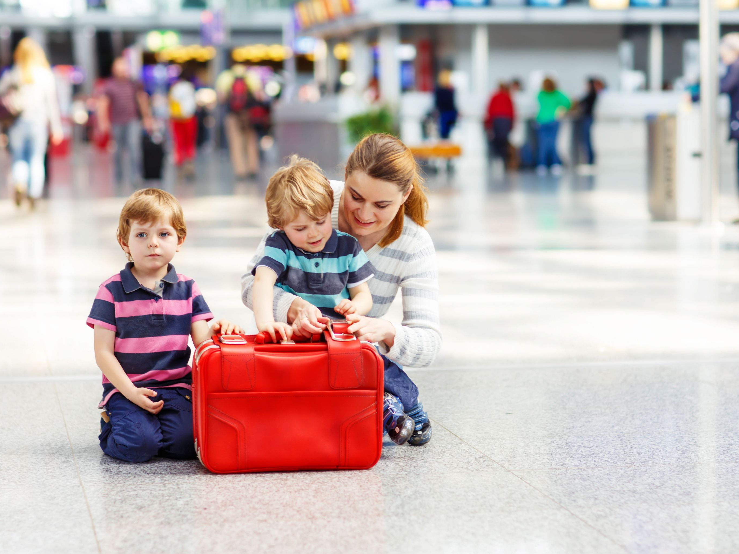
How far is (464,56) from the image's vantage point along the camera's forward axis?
76.0 feet

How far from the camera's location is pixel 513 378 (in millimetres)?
4150

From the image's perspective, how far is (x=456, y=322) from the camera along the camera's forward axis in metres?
5.30

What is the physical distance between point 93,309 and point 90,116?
34321 mm

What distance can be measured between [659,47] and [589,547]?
2325 centimetres

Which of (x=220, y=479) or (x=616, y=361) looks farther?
(x=616, y=361)

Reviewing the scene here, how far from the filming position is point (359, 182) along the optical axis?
10.1ft

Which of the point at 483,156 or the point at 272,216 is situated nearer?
the point at 272,216

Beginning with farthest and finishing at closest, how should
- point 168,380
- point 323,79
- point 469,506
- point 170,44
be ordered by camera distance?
point 170,44, point 323,79, point 168,380, point 469,506

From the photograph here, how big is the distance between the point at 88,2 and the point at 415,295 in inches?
1595

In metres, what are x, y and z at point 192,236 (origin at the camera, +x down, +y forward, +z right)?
(-0.36, 9.01, -1.56)

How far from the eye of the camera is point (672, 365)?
4365mm

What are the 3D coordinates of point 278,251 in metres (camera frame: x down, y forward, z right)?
(-0.08, 3.06, -0.27)

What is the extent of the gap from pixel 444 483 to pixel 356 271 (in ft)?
2.26

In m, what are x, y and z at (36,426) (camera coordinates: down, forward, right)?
(0.51, 3.48, -1.14)

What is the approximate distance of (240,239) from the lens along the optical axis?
878 centimetres

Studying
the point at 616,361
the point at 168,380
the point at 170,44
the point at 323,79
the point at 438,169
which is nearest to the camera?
the point at 168,380

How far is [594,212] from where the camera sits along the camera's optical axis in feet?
36.8

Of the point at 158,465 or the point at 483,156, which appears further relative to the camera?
the point at 483,156

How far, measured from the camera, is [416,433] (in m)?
3.26

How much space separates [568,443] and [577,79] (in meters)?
21.6

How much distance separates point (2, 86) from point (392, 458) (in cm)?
967

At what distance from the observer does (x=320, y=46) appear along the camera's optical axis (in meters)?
28.0
